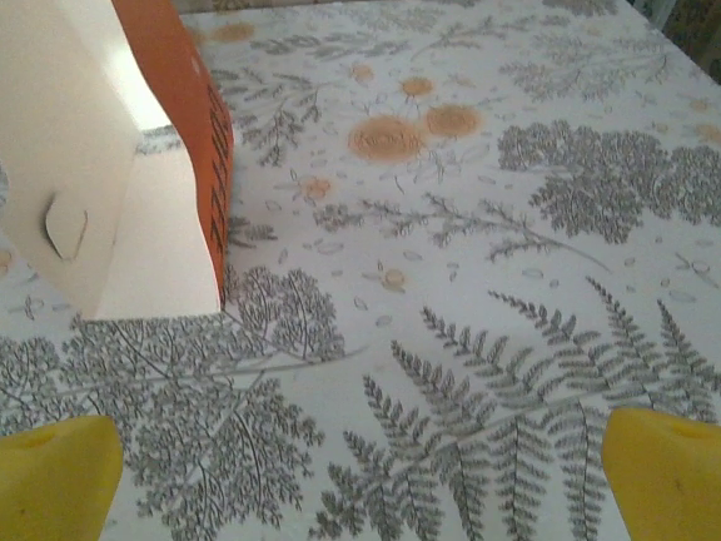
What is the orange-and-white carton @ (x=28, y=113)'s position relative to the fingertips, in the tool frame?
Left by 4.9 inches / up by 1.6 inches / forward by 4.7 inches
